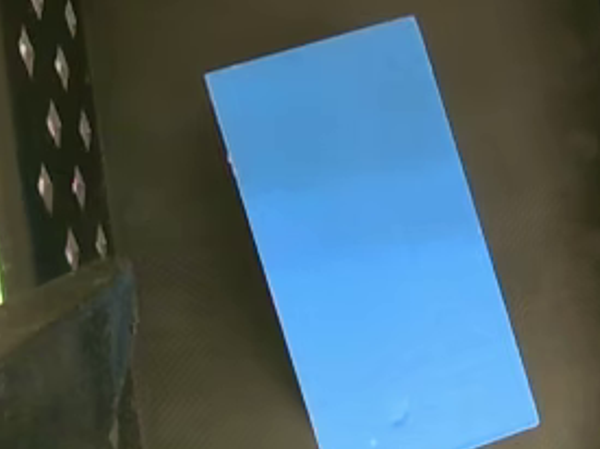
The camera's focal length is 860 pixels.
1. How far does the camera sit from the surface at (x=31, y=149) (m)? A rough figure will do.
0.15
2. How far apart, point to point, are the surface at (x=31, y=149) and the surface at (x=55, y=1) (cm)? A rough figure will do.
4
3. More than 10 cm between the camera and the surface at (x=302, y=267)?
yep
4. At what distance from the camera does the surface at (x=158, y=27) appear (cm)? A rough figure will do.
19
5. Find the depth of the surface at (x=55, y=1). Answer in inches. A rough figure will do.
7
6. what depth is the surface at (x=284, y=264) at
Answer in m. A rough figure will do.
0.15
